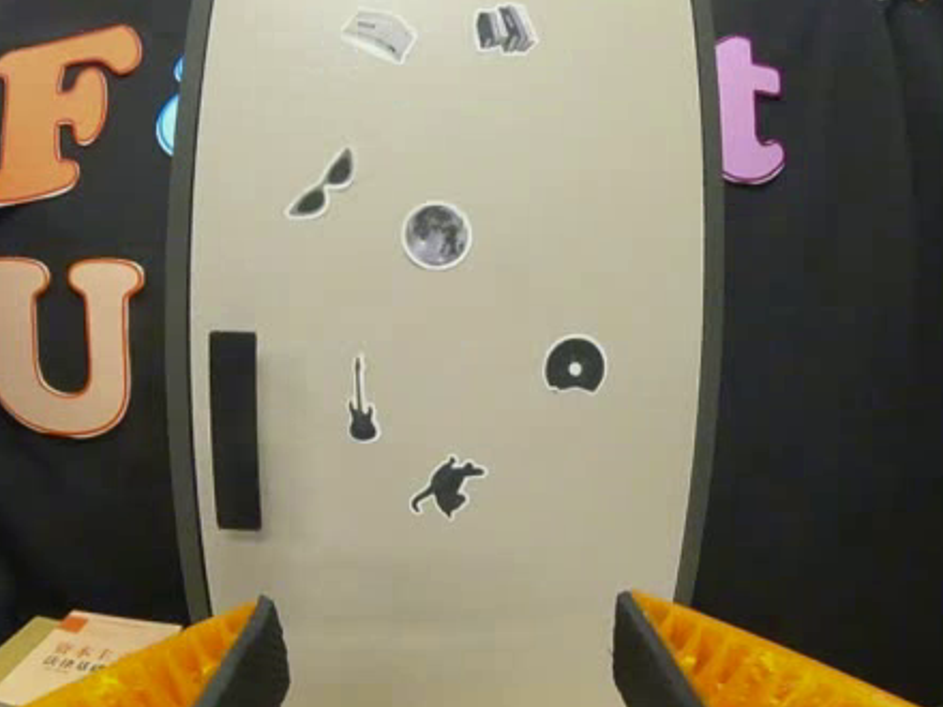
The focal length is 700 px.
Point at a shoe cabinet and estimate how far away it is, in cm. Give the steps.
Pixel: (444, 354)
Edges: (168, 349), (715, 370)
Span in pixels = sqrt((715 - 168)^2 + (370 - 349)^2) = 547 px
Physical span: about 37.2 cm
Distance = focal length * physical span / span in pixels = 700 * 37.2 / 547 = 47.6 cm
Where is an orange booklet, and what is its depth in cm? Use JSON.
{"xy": [80, 654], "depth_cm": 70.2}
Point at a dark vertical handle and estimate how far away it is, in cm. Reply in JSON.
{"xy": [234, 429], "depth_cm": 42.2}
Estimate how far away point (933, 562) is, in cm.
106.5
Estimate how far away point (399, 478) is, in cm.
45.1
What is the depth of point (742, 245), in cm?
112.2
